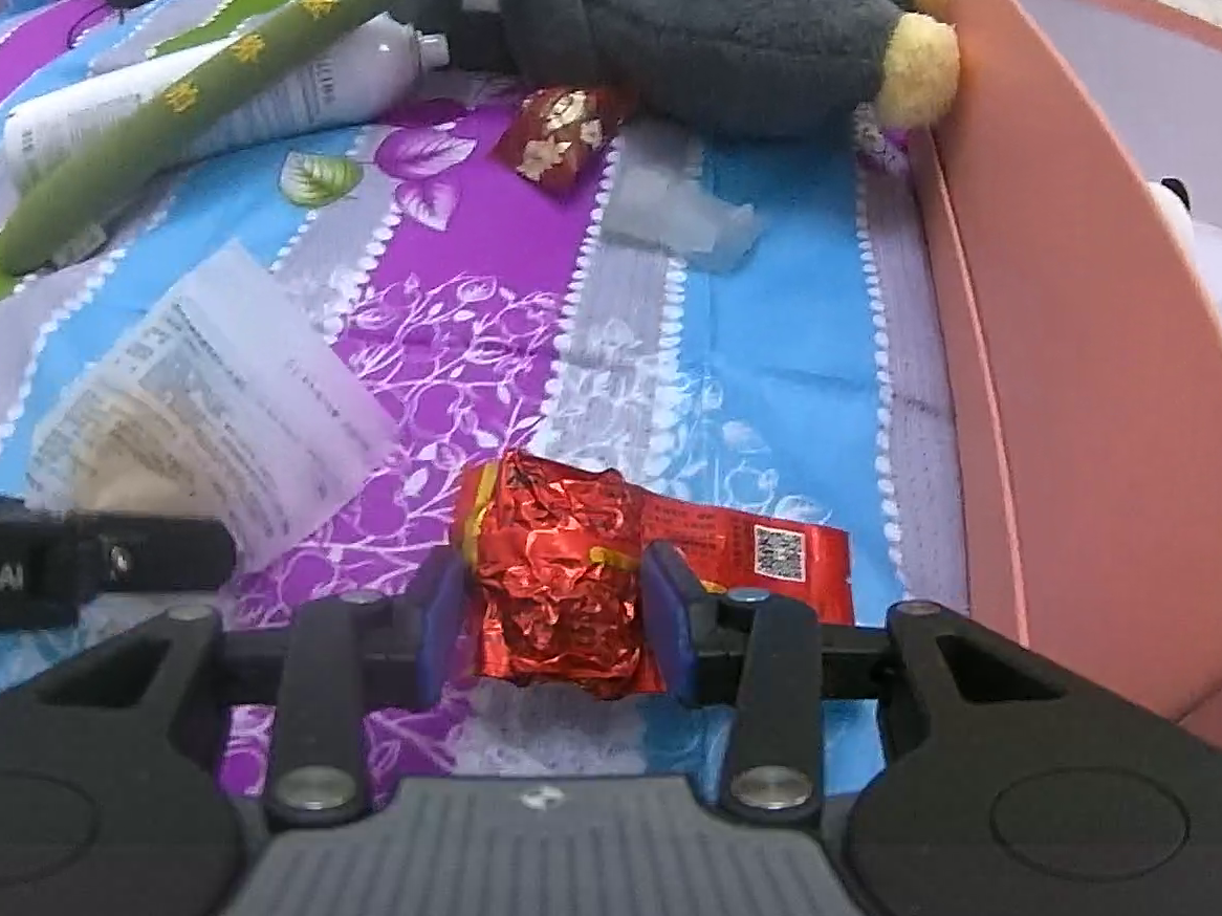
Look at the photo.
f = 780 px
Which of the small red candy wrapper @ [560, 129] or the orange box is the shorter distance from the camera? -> the orange box
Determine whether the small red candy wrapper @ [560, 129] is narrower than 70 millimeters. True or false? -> true
